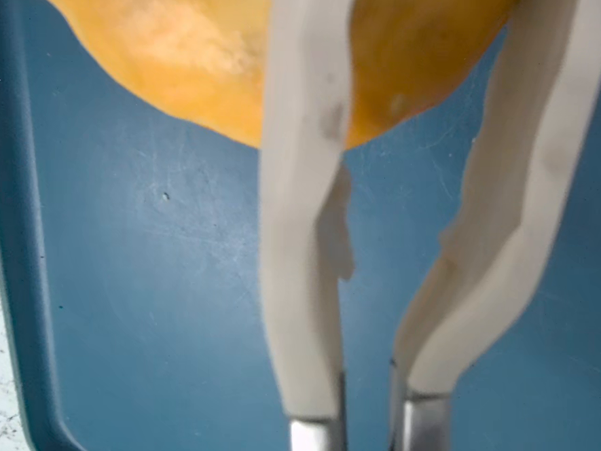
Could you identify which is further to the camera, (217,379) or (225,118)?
(217,379)

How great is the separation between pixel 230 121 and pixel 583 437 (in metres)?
0.19

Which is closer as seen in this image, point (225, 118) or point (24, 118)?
point (225, 118)

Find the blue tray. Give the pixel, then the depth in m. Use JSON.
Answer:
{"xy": [164, 314], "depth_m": 0.197}

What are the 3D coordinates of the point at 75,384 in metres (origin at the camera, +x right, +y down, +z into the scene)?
(-0.098, 0.067, 0.222)

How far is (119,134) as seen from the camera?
6.80 inches

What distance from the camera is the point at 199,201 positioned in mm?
174

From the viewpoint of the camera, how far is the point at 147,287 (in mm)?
193

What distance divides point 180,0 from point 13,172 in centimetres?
13.2

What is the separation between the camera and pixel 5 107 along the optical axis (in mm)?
176

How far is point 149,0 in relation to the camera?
3.29 inches

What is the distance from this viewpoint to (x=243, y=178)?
16.7cm

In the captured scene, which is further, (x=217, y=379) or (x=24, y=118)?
(x=217, y=379)

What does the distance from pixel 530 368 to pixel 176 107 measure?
0.523ft

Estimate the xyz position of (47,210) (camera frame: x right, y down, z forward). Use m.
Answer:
(-0.093, -0.005, 0.191)

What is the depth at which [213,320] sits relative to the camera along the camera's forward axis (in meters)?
0.19

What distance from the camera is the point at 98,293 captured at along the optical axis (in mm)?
200
